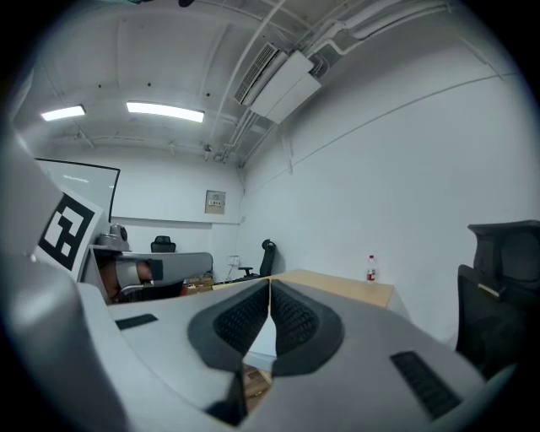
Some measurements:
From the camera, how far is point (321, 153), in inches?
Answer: 53.2in, roughly.
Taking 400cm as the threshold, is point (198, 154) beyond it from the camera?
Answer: no
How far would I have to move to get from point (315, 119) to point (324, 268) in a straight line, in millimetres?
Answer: My estimate is 1862mm.
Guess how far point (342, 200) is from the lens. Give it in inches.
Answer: It's roughly 44.4in from the lens.
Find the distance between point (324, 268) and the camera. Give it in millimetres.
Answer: Estimated at 1223mm.
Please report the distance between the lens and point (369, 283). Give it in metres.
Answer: Close to 0.784m.
